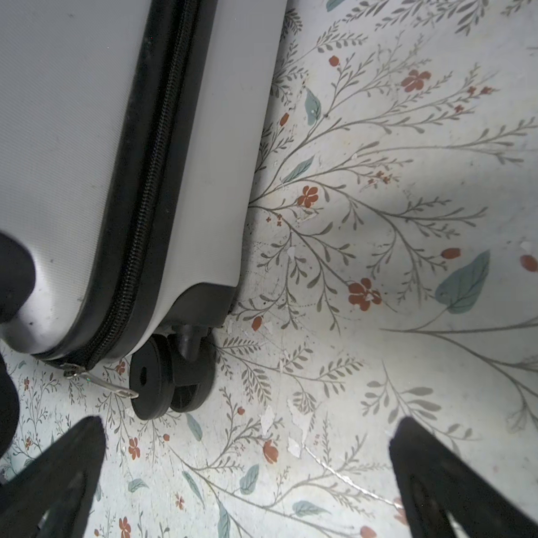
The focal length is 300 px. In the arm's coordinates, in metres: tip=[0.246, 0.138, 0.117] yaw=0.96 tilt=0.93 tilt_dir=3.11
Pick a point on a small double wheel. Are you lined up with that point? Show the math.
Small double wheel: at (168, 377)
Where the gripper would land if lowered straight down: (352, 394)
Gap right in the picture ≈ -0.113 m
Gap up in the picture ≈ 0.008 m
Picture right, in the arm's axes = (cos(yaw), sin(yaw)) = (cos(0.96), sin(0.96)) = (0.574, 0.819)
Picture up, in the arm's axes = (-sin(yaw), cos(yaw)) = (-0.819, 0.574)
Move = gap right × picture right + gap up × picture up = -0.113 × (0.574, 0.819) + 0.008 × (-0.819, 0.574) = (-0.071, -0.088) m
Goal = tip + move = (0.246, 0.138) + (-0.071, -0.088) = (0.175, 0.050) m
Distance to move = √((-0.071)² + (-0.088)²) = 0.113 m
Lined up (within 0.02 m)? 0.113 ≥ 0.02, so no
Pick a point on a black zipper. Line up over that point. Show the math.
Black zipper: at (155, 187)
Where the gripper would land if lowered straight down: (352, 394)
Gap right in the picture ≈ -0.054 m
Gap up in the picture ≈ 0.098 m
Picture right, in the arm's axes = (cos(yaw), sin(yaw)) = (cos(0.96), sin(0.96)) = (0.574, 0.819)
Picture up, in the arm's axes = (-sin(yaw), cos(yaw)) = (-0.819, 0.574)
Move = gap right × picture right + gap up × picture up = -0.054 × (0.574, 0.819) + 0.098 × (-0.819, 0.574) = (-0.111, 0.012) m
Goal = tip + move = (0.246, 0.138) + (-0.111, 0.012) = (0.135, 0.150) m
Distance to move = √((-0.111)² + 0.012²) = 0.112 m
Lined up already (within 0.02 m)? 0.112 ≥ 0.02, so no
